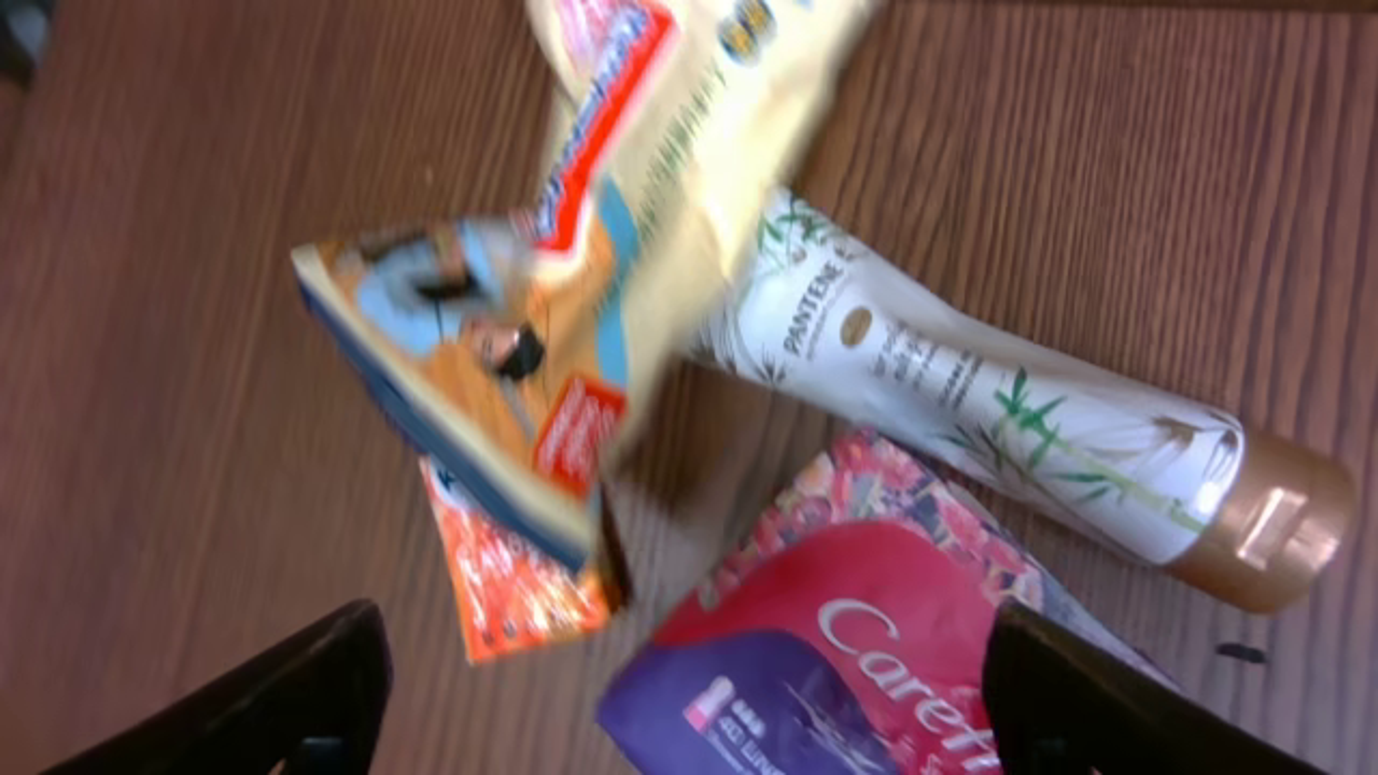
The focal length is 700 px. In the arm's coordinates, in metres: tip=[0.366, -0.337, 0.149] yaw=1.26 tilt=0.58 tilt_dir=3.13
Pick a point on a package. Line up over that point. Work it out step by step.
Package: pixel (806, 670)
Going straight down, the gripper lands at: (754, 555)
Offset right in the picture ≈ 0.014 m
Offset up in the picture ≈ -0.028 m
Picture right, in the arm's axes = (cos(yaw), sin(yaw)) = (cos(1.26), sin(1.26)) = (0.306, 0.952)
Picture up, in the arm's axes = (-sin(yaw), cos(yaw)) = (-0.952, 0.306)
Move = offset right · picture right + offset up · picture up = 0.014 · (0.306, 0.952) + (-0.028) · (-0.952, 0.306) = (0.031, 0.005) m
Goal = tip + move = (0.366, -0.337) + (0.031, 0.005) = (0.397, -0.332) m
Length of the move = √(0.031² + 0.005²) = 0.031 m
Lined up before moving (within 0.02 m)? 0.031 ≥ 0.02, so no
